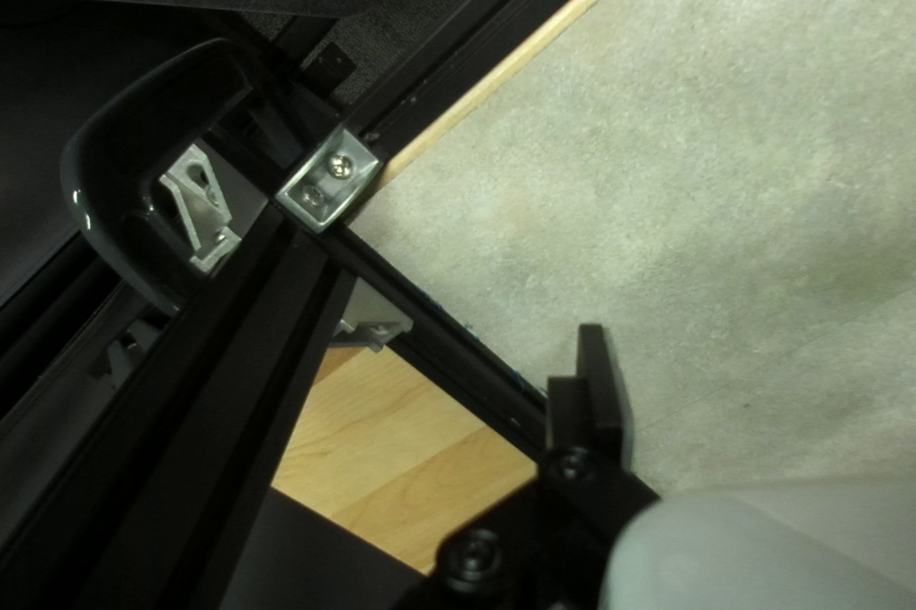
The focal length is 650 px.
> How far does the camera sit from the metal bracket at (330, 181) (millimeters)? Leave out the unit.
230
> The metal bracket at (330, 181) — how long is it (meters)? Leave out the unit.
0.034
